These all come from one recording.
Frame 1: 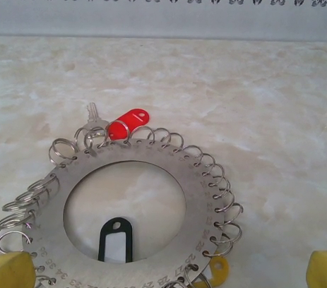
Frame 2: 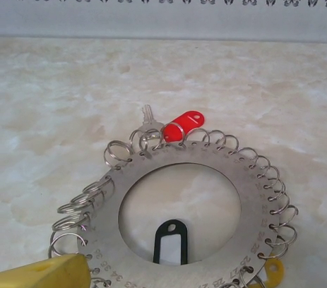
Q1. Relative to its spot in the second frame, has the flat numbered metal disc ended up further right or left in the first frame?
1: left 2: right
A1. 1

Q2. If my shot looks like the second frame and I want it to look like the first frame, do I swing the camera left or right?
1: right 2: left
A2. 1

